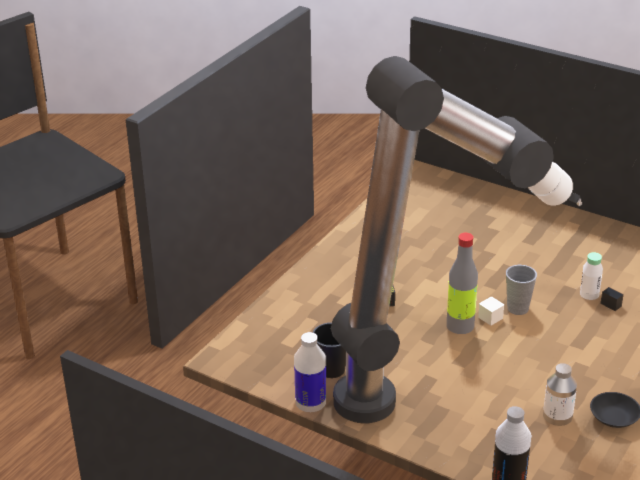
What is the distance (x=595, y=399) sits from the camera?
2450 millimetres

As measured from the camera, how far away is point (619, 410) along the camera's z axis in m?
2.450

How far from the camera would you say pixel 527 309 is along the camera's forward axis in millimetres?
2710

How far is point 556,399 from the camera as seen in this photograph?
2.387m

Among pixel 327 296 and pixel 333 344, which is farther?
pixel 327 296

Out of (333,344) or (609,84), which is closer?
(333,344)

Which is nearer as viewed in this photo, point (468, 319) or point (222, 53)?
point (468, 319)

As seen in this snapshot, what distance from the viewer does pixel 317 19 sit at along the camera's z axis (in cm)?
467.8

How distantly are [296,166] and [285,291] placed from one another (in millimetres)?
1343

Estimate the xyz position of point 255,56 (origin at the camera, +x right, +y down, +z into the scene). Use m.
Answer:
(-0.190, -0.540, 3.675)

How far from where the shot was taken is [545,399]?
2.417 meters

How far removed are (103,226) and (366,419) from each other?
205.5 centimetres

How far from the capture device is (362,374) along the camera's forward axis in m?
2.393

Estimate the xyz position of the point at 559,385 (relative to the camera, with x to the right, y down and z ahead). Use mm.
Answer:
(456, 277, 2376)

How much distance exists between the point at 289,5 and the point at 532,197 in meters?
1.843

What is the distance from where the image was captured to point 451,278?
8.516 ft

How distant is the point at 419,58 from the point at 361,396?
1018 mm

